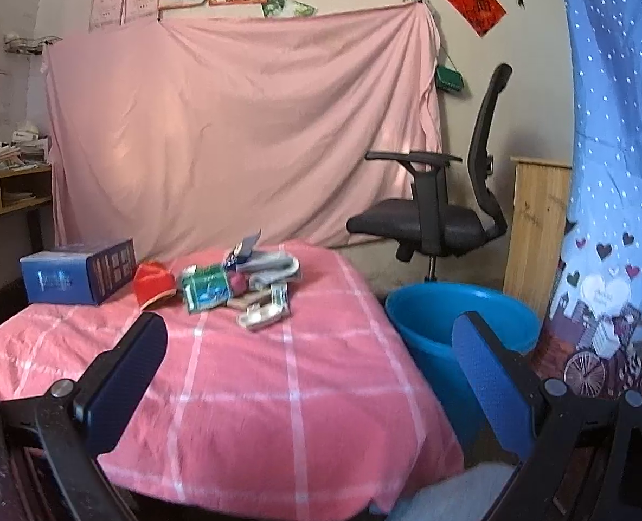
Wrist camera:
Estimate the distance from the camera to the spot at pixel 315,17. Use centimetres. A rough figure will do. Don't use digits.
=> One hundred twenty centimetres
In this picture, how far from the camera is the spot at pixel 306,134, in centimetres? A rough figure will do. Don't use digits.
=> One hundred thirty-seven centimetres
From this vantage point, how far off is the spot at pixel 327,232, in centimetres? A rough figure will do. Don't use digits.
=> One hundred fifty centimetres
